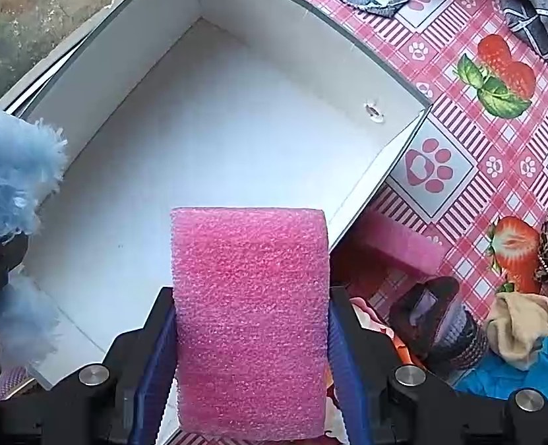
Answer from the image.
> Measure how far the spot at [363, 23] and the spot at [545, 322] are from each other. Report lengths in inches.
~11.9 inches
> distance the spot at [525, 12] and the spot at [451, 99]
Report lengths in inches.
~6.2 inches
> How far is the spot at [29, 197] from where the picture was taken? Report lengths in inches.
~5.7 inches
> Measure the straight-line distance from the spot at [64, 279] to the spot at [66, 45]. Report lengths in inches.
~24.5 inches
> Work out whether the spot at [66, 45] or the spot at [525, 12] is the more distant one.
the spot at [66, 45]
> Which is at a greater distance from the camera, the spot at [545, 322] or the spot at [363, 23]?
the spot at [363, 23]
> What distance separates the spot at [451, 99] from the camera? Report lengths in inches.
~12.9 inches
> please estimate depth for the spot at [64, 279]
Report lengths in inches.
~12.0 inches
